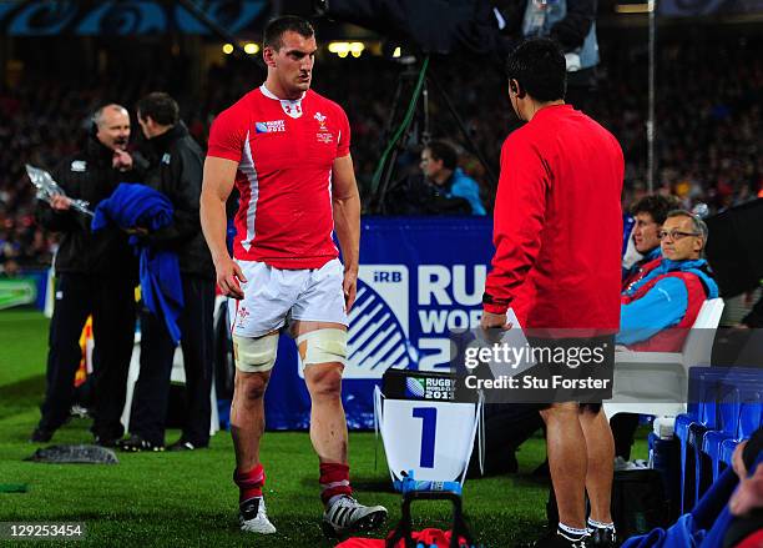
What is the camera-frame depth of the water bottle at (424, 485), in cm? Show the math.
Opposite edges: (394, 483), (462, 484)
True size parallel to the image plane: about 26.8 cm
Size in the image = sqrt((462 - 394)^2 + (484 - 483)^2) = 68 px
Focal length: about 2780 px
Distance from the camera = focal length * true size / size in the image = 2780 * 26.8 / 68 = 1095.6 cm
